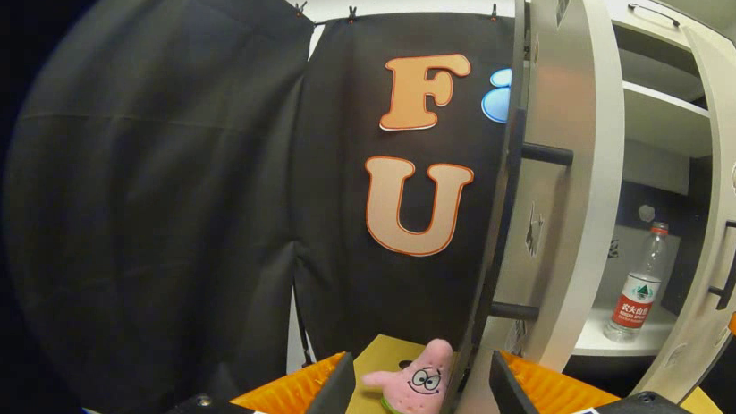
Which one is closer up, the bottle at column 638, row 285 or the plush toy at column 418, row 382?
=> bottle
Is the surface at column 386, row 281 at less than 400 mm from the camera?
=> nope
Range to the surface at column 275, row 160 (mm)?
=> 802
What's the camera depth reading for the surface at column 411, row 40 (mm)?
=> 842
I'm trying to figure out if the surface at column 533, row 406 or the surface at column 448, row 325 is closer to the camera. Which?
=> surface at column 533, row 406
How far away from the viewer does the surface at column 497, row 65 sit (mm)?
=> 731
